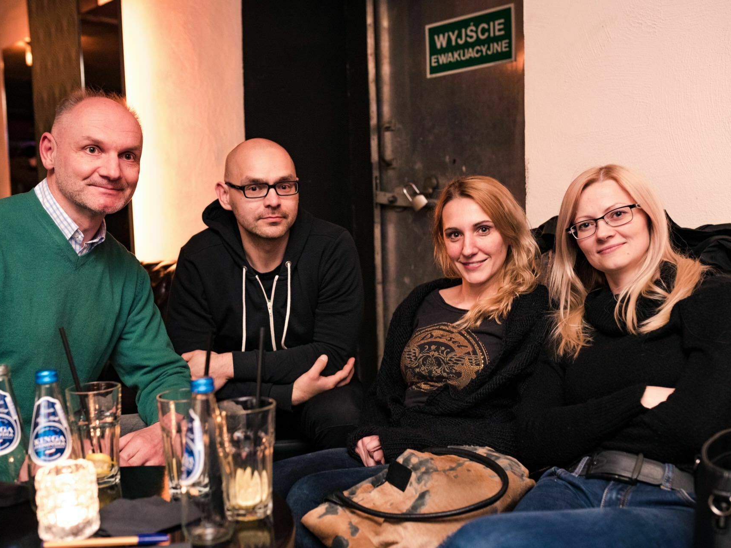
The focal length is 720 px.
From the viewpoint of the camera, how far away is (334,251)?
8.47 feet

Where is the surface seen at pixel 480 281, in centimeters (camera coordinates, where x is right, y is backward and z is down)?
(33, -209, 2)

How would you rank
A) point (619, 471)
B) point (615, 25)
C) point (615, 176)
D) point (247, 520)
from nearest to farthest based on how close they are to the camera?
point (247, 520), point (619, 471), point (615, 176), point (615, 25)

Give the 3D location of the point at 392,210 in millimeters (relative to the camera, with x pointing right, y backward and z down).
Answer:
(148, -3910, -345)

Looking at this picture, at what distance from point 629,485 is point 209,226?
167cm

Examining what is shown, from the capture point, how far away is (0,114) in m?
4.21

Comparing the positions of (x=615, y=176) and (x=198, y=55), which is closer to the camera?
(x=615, y=176)

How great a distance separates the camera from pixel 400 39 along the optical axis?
12.4ft

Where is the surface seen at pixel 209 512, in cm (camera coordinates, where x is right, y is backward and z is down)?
(-25, -113, 38)

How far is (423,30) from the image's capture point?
3.66 m

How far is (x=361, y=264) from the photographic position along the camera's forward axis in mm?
3989

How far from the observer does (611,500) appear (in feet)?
5.16

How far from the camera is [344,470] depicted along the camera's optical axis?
5.94 feet

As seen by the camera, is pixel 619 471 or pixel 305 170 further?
pixel 305 170

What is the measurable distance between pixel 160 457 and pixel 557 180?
5.19ft

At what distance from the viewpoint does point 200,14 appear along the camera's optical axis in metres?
3.75

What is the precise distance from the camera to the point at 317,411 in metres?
2.30

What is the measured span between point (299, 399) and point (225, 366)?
0.87 ft

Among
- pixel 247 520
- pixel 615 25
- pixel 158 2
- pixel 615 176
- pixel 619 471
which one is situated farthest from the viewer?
pixel 158 2

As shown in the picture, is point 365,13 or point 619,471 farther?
point 365,13

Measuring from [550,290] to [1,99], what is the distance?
3577mm

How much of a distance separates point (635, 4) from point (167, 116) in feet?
7.84

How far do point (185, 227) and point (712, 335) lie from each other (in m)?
2.84
